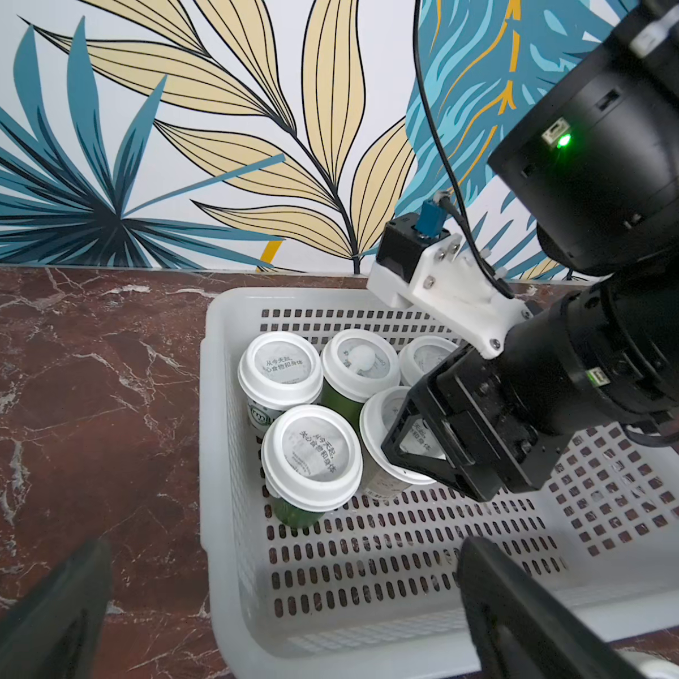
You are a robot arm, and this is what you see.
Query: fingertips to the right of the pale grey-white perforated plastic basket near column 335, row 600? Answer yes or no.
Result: No.
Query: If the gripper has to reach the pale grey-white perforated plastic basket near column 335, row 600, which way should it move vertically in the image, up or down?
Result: Down.
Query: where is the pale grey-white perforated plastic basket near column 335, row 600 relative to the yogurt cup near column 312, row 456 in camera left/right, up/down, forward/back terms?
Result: Right 1.7 cm; down 9.9 cm; forward 0.6 cm.
